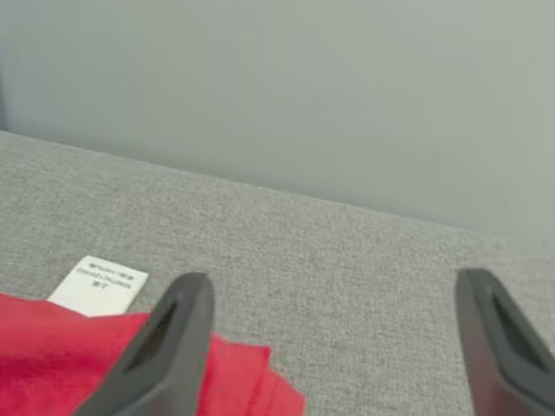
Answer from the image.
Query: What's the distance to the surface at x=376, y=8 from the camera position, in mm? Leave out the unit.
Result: 478
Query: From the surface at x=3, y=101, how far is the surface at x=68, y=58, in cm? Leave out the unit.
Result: 9.3
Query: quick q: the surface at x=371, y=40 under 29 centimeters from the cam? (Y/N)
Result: N
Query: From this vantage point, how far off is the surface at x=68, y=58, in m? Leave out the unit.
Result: 0.532
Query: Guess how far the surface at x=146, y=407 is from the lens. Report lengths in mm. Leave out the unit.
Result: 78
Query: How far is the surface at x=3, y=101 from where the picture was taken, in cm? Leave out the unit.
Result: 58.0
